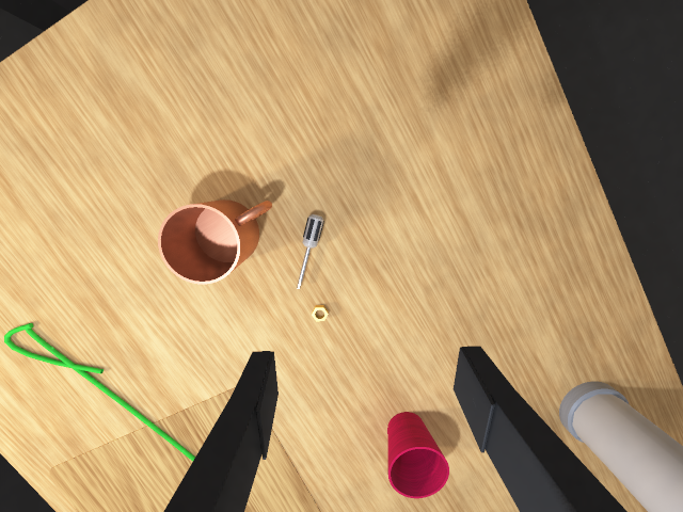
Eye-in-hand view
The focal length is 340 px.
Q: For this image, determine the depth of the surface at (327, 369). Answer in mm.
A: Depth: 478 millimeters.
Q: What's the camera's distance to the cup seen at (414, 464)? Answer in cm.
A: Approximately 47.0 centimeters.
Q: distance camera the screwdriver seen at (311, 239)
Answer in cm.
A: It's about 41.9 centimeters away.
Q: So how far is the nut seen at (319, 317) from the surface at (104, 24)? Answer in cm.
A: Close to 42.6 centimeters.
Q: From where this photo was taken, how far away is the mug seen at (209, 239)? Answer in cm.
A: I'd estimate 43.2 centimeters.
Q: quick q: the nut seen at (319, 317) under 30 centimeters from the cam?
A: no
